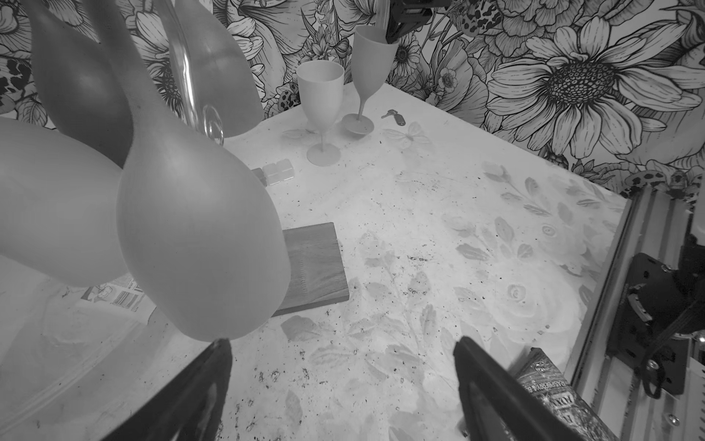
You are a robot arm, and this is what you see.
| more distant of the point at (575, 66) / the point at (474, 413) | The point at (575, 66). |
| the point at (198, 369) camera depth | 78 millimetres. |
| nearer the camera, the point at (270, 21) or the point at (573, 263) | The point at (573, 263). |
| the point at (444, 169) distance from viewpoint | 538 millimetres. |
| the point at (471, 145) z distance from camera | 593 millimetres. |
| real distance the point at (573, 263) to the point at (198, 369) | 530 millimetres. |
